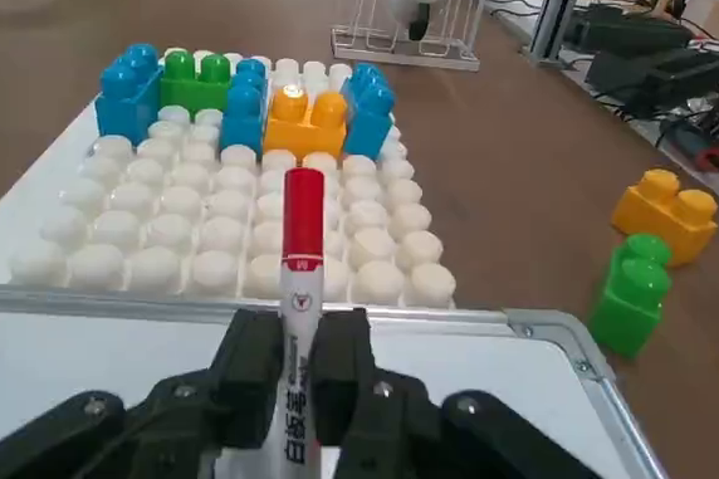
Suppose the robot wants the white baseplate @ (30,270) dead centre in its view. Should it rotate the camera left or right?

Left.

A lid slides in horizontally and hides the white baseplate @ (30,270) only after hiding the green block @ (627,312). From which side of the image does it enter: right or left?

Right.

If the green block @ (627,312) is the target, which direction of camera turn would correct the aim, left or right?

Right.

